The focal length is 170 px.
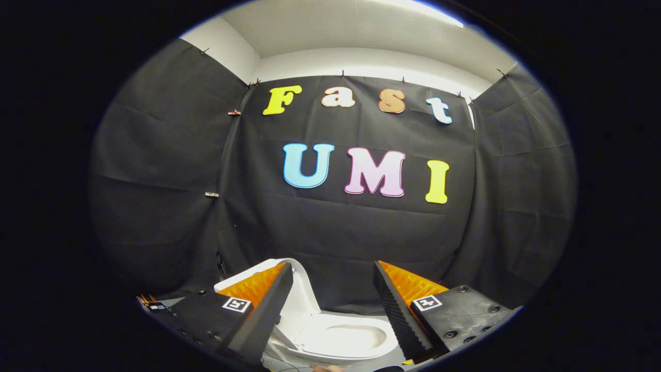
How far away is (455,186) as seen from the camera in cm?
89.1

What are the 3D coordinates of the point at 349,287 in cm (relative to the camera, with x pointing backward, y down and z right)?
(-89.9, 67.5, 8.9)

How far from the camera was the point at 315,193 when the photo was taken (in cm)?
96.4

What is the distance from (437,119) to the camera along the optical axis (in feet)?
3.126

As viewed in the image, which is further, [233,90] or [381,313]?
[233,90]

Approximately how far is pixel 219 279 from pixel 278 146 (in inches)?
50.61

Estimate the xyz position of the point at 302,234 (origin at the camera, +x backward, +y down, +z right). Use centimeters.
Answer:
(-94.2, 27.8, -18.9)

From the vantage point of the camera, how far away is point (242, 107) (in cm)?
117.2

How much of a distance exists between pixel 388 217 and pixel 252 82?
2024 millimetres

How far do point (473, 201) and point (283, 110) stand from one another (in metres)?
1.565

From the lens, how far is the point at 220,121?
102.2 centimetres

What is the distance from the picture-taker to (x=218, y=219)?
3.264 ft

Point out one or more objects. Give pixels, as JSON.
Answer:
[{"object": "square printed marker", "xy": [237, 304]}, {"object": "grey floor", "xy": [392, 359]}]

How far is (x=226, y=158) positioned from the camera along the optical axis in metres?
1.067

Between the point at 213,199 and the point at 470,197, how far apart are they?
5.841 ft

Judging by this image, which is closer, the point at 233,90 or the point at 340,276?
the point at 340,276

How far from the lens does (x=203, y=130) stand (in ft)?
2.832
